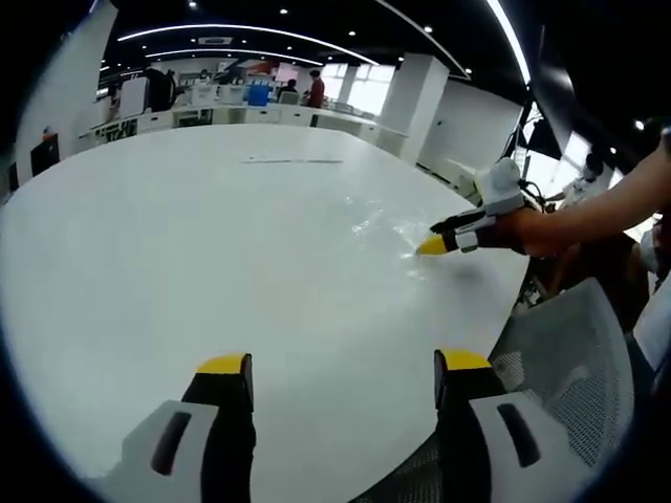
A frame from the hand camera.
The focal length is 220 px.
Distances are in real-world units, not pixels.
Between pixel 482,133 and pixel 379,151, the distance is 421 centimeters.
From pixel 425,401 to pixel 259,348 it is 15 centimeters.
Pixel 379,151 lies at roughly 94 centimeters from the camera.
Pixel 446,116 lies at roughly 385 centimeters from the camera.
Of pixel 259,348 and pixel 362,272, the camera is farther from pixel 362,272.
